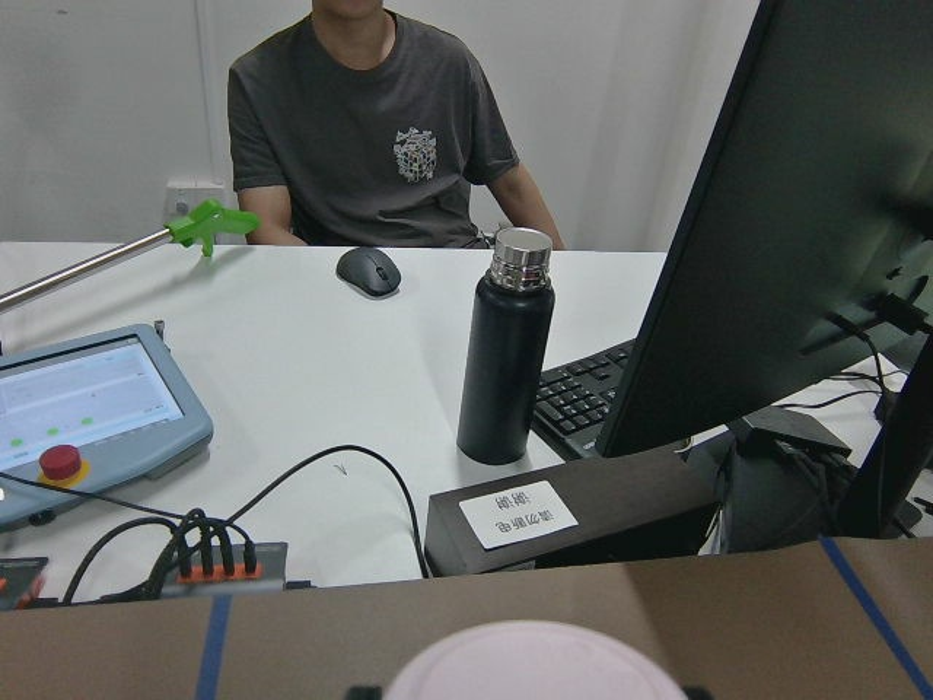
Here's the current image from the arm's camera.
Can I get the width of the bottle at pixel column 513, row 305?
approx. 6.7cm
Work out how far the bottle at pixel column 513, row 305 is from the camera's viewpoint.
approx. 56.1cm
